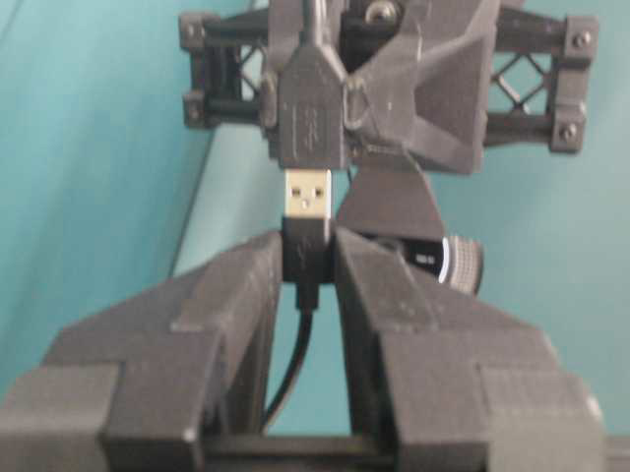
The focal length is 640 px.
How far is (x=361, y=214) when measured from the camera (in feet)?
0.885

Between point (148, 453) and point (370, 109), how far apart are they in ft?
0.282

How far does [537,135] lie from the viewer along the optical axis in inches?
7.06

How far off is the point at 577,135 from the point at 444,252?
9.0 cm

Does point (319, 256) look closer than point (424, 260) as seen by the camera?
Yes

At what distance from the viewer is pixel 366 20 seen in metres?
0.195

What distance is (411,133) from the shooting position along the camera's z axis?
14.3cm

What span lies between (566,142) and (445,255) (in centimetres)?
8.8

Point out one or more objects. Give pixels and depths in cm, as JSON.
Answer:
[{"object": "dark collar", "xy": [307, 250], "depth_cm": 15.7}, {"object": "silvery plug", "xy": [307, 196], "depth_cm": 15.4}]

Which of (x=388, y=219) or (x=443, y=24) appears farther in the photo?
(x=388, y=219)

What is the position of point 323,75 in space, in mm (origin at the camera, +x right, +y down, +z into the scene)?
(3, -39, 145)

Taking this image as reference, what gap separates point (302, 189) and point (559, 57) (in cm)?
8.1

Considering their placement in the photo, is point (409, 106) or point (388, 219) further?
point (388, 219)

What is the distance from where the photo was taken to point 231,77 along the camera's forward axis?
0.229m

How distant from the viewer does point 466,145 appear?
0.574ft

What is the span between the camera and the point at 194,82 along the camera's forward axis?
0.224 metres

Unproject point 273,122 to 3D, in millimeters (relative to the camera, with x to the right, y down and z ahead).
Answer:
(-9, -29, 153)

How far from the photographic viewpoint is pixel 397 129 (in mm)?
138
